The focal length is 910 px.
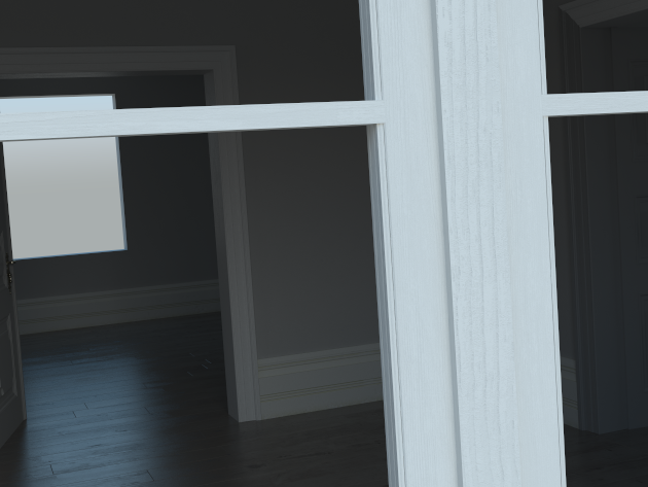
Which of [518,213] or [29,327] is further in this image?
[29,327]

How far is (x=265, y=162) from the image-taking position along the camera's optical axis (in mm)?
5398

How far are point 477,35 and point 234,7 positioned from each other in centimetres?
477

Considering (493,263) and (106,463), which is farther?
(106,463)

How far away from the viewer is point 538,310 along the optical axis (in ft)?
2.47

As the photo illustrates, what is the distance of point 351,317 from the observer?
5.65 metres

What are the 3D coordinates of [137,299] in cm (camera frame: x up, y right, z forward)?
(-60, -200, 977)

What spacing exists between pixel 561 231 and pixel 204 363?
3.37 m

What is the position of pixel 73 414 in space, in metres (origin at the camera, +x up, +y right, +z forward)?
(-1.09, -1.61, 5.84)

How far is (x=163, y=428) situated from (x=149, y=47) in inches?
86.5

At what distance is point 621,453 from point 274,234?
2279 mm

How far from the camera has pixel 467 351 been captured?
0.72m

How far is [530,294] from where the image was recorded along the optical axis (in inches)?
29.5

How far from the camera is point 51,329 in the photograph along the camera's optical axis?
9.46 metres

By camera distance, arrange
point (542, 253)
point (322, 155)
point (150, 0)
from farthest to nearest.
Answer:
point (322, 155) → point (150, 0) → point (542, 253)

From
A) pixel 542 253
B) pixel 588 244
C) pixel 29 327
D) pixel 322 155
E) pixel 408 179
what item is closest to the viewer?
pixel 408 179

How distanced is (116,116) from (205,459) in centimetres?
428

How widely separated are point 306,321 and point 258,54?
162 centimetres

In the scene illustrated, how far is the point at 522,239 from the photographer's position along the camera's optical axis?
2.44ft

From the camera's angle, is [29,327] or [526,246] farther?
[29,327]

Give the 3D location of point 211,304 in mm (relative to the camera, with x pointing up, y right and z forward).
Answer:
(-670, -1245, 10073)

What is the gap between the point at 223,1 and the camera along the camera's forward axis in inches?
207

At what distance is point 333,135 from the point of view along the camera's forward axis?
5551 mm
